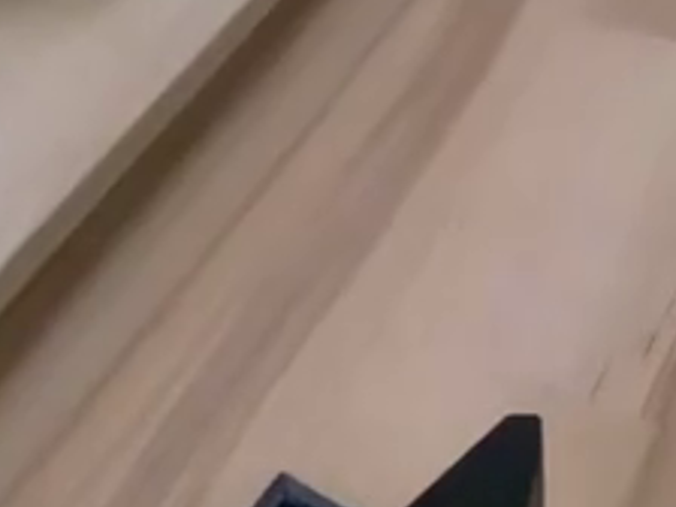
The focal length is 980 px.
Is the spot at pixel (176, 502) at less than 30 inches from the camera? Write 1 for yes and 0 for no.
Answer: 1
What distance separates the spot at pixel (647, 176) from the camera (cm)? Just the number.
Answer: 35.1
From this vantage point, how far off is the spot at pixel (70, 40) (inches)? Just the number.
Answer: 14.2
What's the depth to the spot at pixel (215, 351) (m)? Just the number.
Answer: 0.328
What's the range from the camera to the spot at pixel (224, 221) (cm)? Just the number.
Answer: 36.2
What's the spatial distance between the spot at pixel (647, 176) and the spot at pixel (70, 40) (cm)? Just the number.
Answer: 20.7
